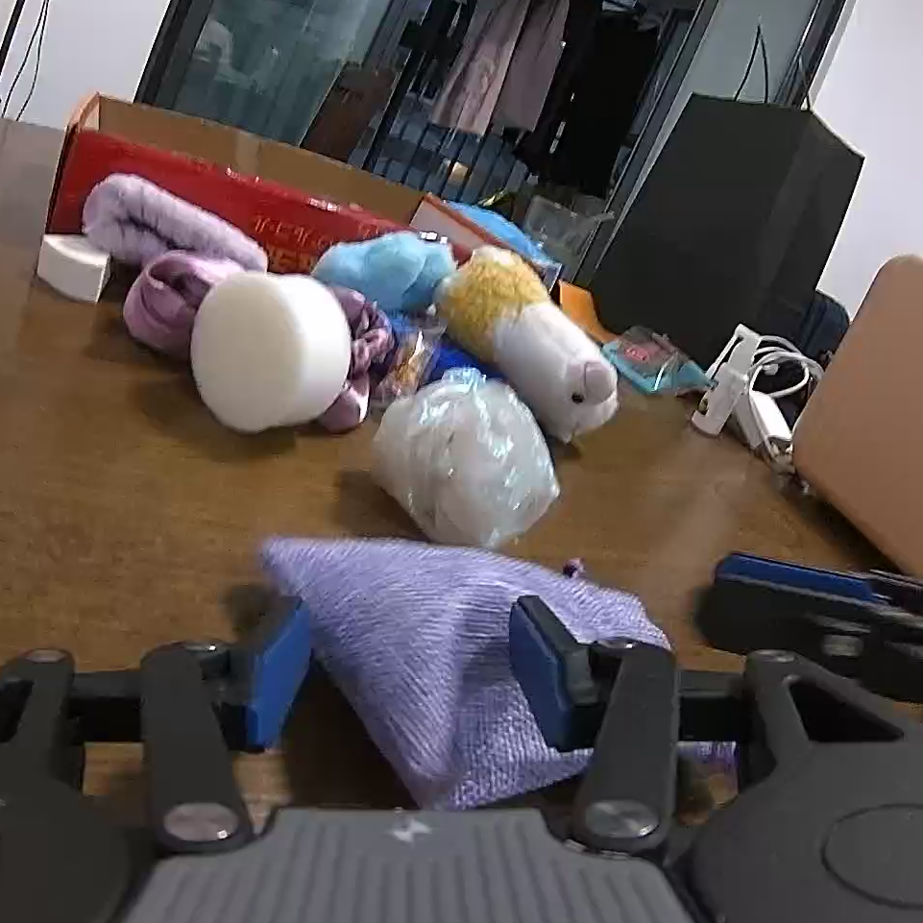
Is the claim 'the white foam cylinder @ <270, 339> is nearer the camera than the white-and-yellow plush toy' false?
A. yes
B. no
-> B
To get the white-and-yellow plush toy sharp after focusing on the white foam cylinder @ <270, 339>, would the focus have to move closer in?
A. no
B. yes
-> A
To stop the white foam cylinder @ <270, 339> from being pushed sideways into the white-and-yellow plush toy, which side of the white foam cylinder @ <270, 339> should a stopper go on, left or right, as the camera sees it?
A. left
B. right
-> B
